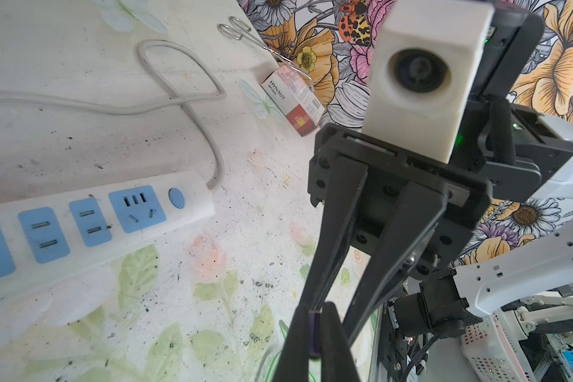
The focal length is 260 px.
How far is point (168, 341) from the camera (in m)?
0.210
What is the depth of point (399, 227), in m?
0.121
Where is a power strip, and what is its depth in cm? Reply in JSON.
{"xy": [33, 241], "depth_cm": 15.8}
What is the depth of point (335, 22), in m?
0.660
